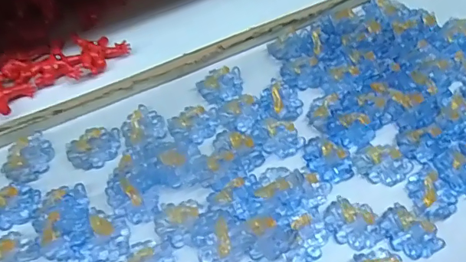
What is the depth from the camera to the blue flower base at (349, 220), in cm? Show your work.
Edges: (337, 197), (374, 245)
Actual span across the line of sight ≈ 3.9 cm
Span in pixels = sqrt((374 - 337)^2 + (245 - 197)^2) = 61 px
Focal length ≈ 440 px
Depth = focal length * actual span / span in pixels = 440 * 3.9 / 61 = 28.1 cm
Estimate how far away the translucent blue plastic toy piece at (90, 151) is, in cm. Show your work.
Edges: (66, 146), (120, 146)
Actual span across the line of sight ≈ 3.8 cm
Span in pixels = 120 - 66 = 54 px
Depth = focal length * actual span / span in pixels = 440 * 3.8 / 54 = 31.0 cm
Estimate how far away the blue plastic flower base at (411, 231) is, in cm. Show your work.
Edges: (381, 215), (442, 248)
Actual span across the line of sight ≈ 4.4 cm
Span in pixels = sqrt((442 - 381)^2 + (248 - 215)^2) = 69 px
Depth = focal length * actual span / span in pixels = 440 * 4.4 / 69 = 28.1 cm
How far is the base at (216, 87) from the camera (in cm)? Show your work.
Edges: (197, 90), (240, 73)
Actual span across the line of sight ≈ 3.6 cm
Span in pixels = sqrt((240 - 197)^2 + (90 - 73)^2) = 46 px
Depth = focal length * actual span / span in pixels = 440 * 3.6 / 46 = 34.4 cm
